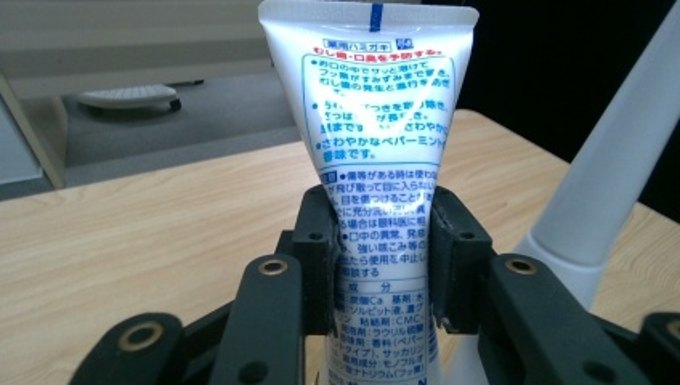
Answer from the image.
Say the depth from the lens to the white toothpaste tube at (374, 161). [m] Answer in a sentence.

The depth of the white toothpaste tube at (374, 161) is 0.08 meters.

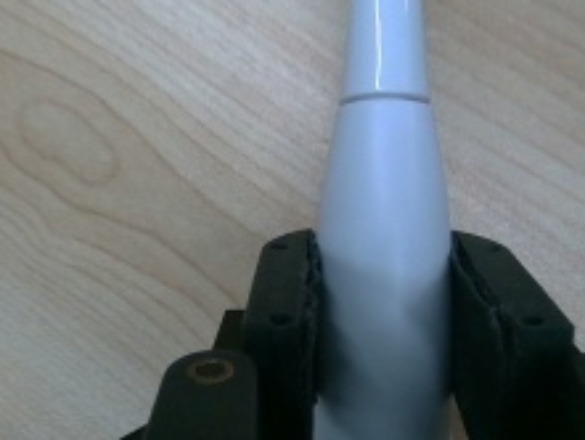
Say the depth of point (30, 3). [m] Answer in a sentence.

The depth of point (30, 3) is 0.13 meters.

